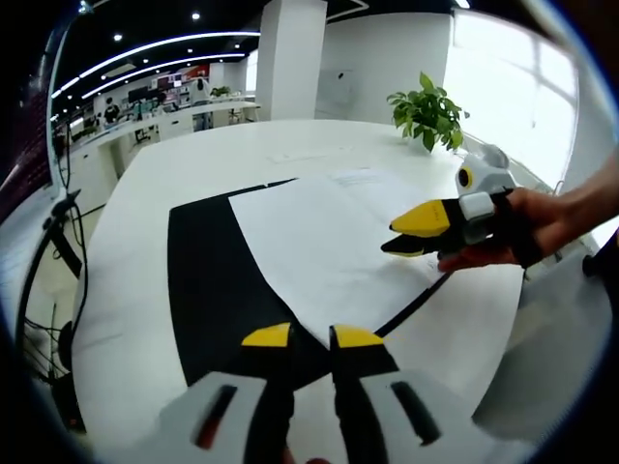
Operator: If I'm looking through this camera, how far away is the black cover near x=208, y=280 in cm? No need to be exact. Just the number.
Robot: 20
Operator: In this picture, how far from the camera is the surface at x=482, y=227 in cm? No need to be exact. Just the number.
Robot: 14
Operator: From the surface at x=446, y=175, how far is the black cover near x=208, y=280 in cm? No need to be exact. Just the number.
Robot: 76
